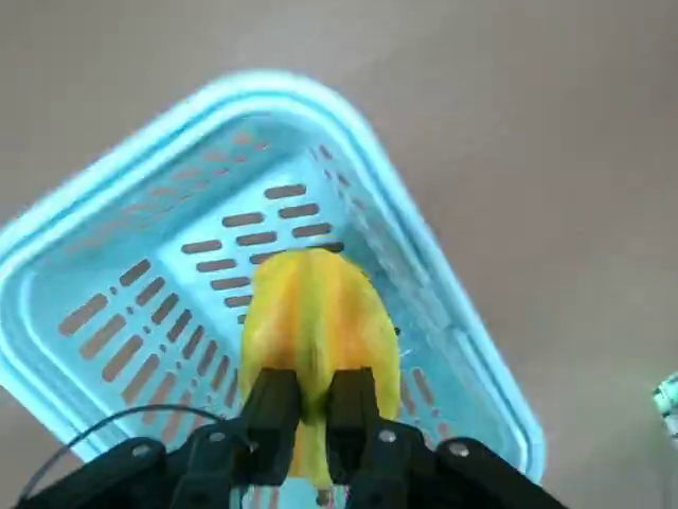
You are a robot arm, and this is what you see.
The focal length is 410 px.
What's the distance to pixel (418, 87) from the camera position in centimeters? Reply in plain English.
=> It's 36.0 cm away.
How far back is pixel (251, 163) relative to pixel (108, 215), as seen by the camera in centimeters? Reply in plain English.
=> Approximately 11.9 cm.
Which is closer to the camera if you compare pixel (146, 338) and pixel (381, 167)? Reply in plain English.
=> pixel (381, 167)
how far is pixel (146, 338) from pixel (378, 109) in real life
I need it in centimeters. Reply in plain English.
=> Somewhere around 26.8 cm.
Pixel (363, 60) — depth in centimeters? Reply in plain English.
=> About 35.0 cm.
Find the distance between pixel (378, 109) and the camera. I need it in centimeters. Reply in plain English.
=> The depth is 36.3 cm.
